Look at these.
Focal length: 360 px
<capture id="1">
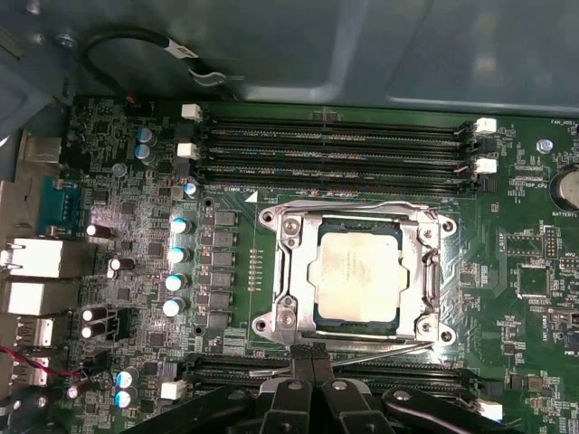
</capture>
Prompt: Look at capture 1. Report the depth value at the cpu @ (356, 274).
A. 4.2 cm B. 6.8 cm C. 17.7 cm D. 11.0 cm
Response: C.

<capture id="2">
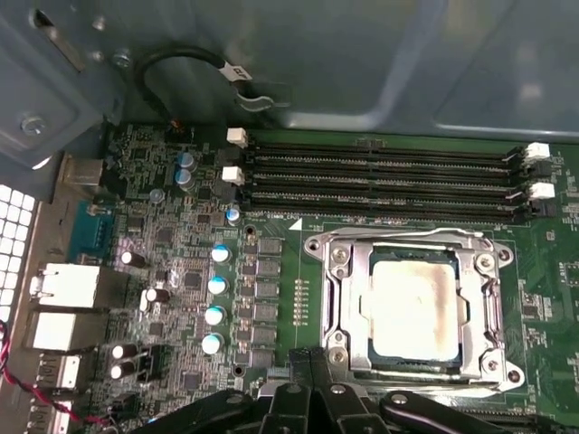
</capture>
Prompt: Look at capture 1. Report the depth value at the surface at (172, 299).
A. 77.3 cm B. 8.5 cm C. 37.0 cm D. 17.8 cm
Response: D.

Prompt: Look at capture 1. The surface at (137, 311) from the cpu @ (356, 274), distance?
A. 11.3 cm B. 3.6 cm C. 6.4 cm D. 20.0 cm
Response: A.

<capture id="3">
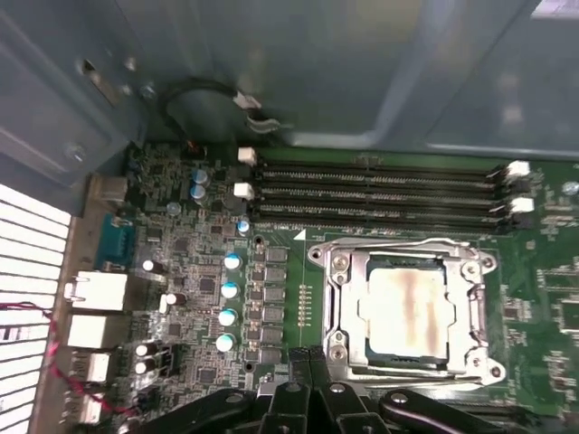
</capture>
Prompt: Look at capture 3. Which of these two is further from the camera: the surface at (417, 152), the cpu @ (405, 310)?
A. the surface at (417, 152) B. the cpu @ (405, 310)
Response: A.

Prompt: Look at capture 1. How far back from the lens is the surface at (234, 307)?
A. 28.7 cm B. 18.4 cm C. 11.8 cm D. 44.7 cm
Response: B.

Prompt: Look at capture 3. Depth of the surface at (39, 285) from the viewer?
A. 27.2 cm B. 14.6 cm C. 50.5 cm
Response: B.

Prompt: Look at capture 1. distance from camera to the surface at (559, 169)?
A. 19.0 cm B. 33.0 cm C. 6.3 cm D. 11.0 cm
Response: A.

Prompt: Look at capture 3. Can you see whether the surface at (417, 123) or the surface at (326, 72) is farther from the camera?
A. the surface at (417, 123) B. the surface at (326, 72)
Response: A.

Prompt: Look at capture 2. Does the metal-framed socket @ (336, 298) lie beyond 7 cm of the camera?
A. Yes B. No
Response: A.

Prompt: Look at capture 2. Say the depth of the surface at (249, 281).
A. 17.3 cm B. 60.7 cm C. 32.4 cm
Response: A.

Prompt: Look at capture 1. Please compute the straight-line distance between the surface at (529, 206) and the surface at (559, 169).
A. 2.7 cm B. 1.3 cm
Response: A.

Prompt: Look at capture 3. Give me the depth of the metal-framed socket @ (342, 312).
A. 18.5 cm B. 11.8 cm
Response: A.

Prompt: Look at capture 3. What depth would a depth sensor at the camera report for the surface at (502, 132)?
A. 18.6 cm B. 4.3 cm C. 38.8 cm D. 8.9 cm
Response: A.

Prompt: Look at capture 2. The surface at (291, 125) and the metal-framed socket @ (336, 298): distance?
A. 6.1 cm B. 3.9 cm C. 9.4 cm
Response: C.

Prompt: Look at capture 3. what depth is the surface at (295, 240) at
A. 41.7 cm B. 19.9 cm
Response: B.

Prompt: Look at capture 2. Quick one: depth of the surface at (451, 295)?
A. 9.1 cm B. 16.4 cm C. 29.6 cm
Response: B.

